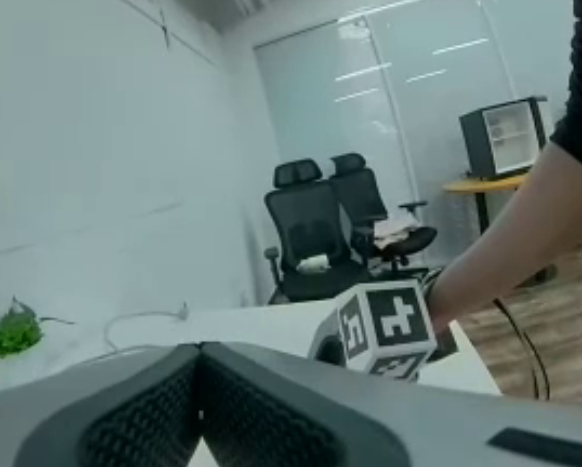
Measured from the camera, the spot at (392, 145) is 2.9 m away.
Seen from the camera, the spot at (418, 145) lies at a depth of 2.9 m.
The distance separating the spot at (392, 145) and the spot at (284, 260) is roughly 1.5 m.
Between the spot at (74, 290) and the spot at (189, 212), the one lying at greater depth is the spot at (189, 212).
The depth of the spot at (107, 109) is 1.0 m.
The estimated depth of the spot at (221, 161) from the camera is 2.2 m.
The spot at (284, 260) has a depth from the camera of 2.3 m.
